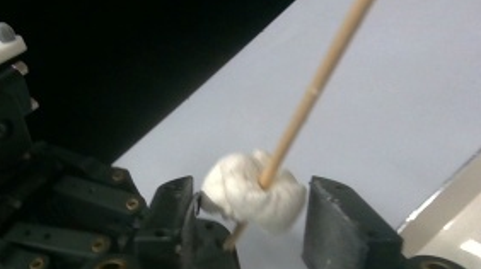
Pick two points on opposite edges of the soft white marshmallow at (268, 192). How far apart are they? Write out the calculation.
Real size ≈ 2.4 cm
Opposite edges: (209, 174), (304, 203)
Size in the image = √((304 - 209)² + (203 - 174)²) = 99 px
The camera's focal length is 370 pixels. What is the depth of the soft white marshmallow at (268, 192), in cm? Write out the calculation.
Distance = focal length · real size / size in the image = 370 · 2.4 / 99 = 9.0 cm
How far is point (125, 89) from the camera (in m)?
0.942
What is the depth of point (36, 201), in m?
0.155
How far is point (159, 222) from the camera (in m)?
0.077
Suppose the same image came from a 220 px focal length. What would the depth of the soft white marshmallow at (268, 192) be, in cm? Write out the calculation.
Distance = focal length · real size / size in the image = 220 · 2.4 / 99 = 5.3 cm
